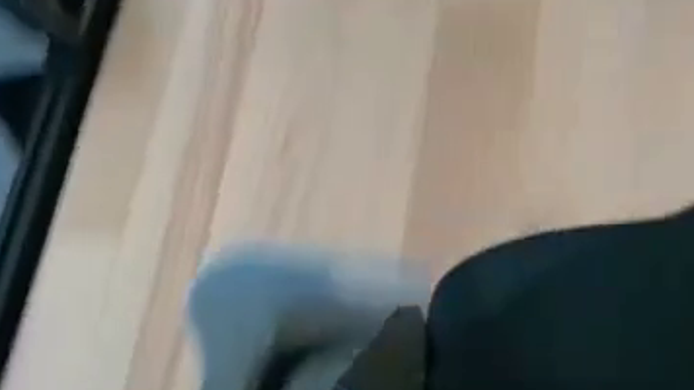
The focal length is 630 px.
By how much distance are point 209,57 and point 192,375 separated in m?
0.164

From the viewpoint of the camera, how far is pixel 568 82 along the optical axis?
27.9cm

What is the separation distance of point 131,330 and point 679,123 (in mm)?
259

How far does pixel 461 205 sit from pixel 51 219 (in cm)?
21.5

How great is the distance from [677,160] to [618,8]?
0.077 m

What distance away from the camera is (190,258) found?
0.302 m

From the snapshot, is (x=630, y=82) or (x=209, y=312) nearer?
(x=209, y=312)

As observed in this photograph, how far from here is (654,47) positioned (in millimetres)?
273

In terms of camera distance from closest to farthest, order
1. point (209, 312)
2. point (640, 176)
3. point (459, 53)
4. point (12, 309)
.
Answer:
point (209, 312), point (640, 176), point (459, 53), point (12, 309)

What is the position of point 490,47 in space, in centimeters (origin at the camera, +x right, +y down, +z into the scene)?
(6.7, -6.8, 29.6)

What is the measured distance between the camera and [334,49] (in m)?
0.320

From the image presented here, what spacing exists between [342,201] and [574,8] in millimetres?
138

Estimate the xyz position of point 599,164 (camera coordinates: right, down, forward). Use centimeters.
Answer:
(10.6, -1.3, 26.2)

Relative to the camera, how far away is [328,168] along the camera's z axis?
0.297m

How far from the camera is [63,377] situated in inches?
11.78

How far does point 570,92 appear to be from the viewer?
0.277m

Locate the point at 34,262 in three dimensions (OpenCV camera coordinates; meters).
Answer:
(-0.161, 0.035, 0.329)

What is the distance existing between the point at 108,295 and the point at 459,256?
17.0 cm

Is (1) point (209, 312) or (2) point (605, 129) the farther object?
(2) point (605, 129)

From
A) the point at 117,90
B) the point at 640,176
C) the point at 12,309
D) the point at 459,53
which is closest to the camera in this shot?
the point at 640,176

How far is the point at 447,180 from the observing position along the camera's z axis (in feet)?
0.914

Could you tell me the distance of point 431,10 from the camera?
0.312 meters
